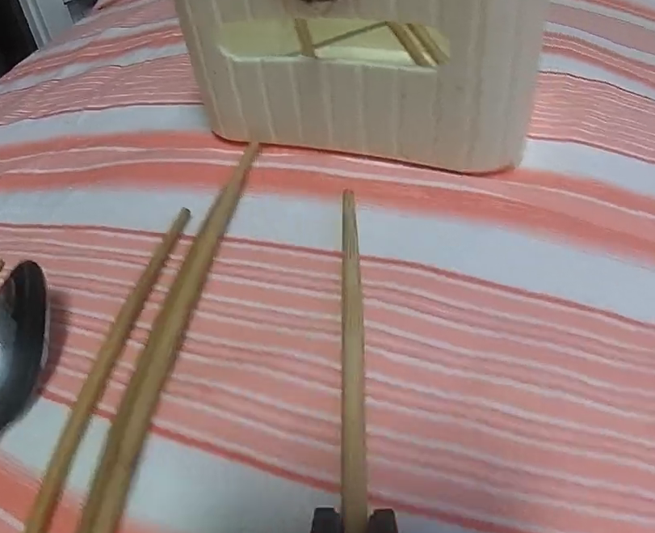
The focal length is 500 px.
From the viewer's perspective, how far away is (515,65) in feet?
0.559

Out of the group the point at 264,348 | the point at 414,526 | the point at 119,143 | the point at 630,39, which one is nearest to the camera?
the point at 414,526

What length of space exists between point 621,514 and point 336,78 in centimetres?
18.5

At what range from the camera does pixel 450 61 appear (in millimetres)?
171

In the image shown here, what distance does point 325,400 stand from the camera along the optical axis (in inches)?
5.53

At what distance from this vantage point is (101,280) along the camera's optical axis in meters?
0.190

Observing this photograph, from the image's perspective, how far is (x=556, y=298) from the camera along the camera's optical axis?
15.7cm

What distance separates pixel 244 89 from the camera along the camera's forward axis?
0.216 meters

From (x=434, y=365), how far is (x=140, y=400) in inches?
3.65

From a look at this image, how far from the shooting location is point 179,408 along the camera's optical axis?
14.4 cm

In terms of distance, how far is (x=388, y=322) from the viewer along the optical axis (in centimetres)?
15.7

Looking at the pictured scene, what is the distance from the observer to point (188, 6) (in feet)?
0.632

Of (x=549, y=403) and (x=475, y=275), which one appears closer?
(x=549, y=403)

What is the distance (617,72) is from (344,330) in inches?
10.85

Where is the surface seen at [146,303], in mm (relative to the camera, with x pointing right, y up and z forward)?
(-67, -11, 176)

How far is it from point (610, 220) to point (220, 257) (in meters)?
0.156

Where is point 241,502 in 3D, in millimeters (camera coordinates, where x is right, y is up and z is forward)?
(-24, -62, 121)

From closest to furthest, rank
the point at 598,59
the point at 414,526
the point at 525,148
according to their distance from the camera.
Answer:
the point at 414,526 → the point at 525,148 → the point at 598,59

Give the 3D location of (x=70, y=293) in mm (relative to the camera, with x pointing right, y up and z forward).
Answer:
(-107, -6, 188)

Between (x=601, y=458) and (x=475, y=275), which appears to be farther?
(x=475, y=275)

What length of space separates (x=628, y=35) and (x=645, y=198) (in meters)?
0.256

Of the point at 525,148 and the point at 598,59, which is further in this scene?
the point at 598,59

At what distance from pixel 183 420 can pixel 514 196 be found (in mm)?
151
